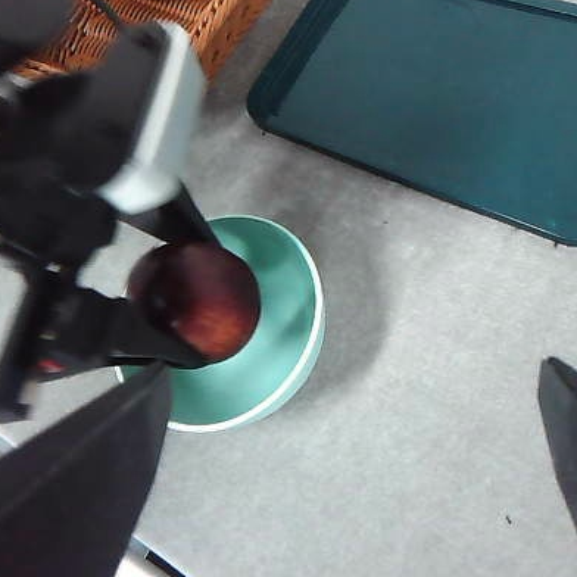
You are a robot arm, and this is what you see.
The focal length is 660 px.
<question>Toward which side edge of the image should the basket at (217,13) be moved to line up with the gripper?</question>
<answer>right</answer>
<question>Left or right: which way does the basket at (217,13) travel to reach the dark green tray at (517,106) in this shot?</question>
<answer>right</answer>
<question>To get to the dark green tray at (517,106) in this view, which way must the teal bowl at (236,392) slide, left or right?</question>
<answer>right</answer>
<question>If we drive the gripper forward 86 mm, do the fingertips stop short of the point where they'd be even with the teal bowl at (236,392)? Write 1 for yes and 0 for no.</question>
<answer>1</answer>
